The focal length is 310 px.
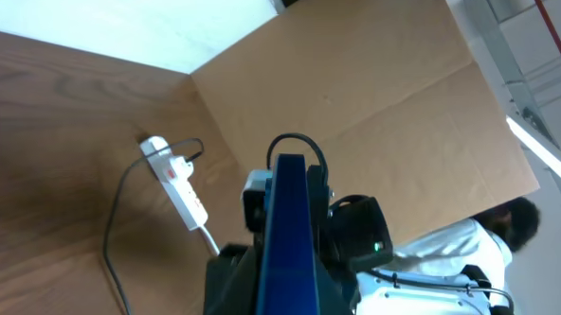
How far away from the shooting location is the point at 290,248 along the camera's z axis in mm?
73

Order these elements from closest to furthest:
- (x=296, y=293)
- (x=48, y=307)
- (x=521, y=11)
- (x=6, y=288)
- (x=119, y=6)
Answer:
1. (x=296, y=293)
2. (x=6, y=288)
3. (x=48, y=307)
4. (x=119, y=6)
5. (x=521, y=11)

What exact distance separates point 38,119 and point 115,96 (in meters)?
0.201

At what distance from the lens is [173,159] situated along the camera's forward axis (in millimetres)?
608

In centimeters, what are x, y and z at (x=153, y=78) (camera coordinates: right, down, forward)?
(-33.4, -20.9, 80.5)

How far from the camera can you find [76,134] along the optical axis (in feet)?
1.600

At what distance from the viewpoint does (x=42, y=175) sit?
0.404 m

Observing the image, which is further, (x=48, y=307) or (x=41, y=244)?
(x=41, y=244)

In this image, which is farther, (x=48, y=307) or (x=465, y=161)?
(x=465, y=161)

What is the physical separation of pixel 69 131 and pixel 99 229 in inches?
6.49

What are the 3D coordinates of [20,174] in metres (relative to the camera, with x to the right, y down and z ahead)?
(-0.322, 0.021, 0.379)

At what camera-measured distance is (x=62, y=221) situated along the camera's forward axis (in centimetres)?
39.9

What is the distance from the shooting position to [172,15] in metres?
0.652

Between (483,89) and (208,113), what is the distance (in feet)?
2.709

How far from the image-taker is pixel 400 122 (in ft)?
2.949

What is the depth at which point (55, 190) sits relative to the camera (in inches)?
16.16

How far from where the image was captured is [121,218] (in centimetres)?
49.1

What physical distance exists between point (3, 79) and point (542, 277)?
427.1cm

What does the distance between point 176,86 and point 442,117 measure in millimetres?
775

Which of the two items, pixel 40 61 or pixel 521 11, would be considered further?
pixel 521 11

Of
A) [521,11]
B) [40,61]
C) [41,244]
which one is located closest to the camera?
[41,244]

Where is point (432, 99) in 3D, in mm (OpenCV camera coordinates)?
(434, -165, 869)

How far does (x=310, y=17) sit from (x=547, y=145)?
2.649 meters
